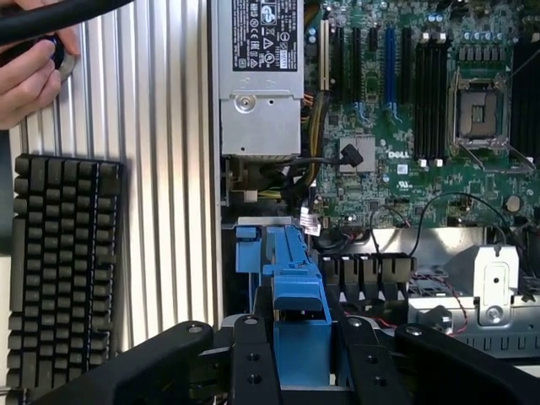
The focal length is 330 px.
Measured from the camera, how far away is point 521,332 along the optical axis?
0.357 meters

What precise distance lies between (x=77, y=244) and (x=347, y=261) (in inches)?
12.46

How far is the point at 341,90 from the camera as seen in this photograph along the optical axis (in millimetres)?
405

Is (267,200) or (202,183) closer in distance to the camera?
(267,200)

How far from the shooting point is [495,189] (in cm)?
42.8

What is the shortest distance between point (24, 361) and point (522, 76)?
718 mm

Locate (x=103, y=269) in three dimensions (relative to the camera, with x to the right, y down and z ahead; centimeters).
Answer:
(-20.2, 7.7, 40.0)

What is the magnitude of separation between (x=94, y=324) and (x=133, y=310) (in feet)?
0.173

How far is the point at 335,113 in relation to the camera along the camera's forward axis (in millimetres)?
411

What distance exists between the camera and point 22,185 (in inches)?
15.44

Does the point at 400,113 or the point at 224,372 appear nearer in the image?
the point at 224,372

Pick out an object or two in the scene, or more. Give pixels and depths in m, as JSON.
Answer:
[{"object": "black keyboard", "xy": [63, 270], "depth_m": 0.398}]

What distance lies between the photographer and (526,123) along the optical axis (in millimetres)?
416

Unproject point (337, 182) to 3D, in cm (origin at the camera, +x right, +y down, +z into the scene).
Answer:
(8.6, -3.0, 41.9)

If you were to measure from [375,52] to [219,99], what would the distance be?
0.248 meters

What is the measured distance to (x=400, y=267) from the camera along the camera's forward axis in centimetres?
35.2

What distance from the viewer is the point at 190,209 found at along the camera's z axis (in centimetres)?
43.6

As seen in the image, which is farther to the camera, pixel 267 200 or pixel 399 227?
pixel 399 227
